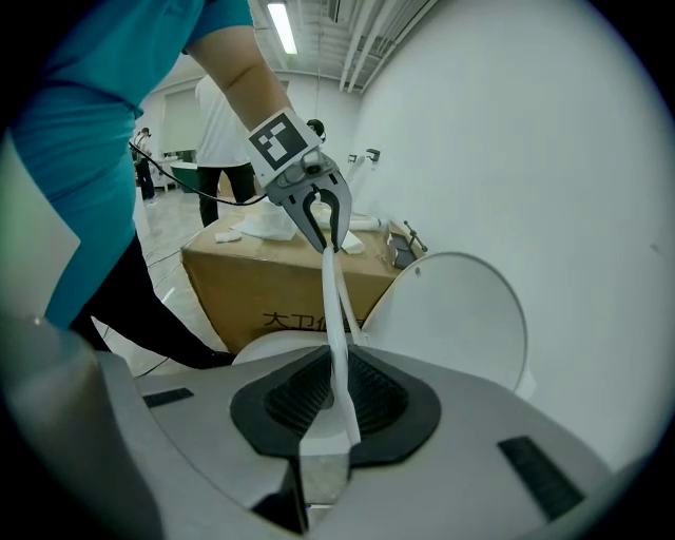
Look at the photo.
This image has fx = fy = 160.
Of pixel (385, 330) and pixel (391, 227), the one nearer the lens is pixel (385, 330).
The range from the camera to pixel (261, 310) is 459 mm.
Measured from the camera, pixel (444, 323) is 257 mm away.
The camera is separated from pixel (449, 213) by 527 mm.
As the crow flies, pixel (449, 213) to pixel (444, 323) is 474 mm.
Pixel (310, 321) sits 511 mm from the camera.
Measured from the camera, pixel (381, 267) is 469 mm away.
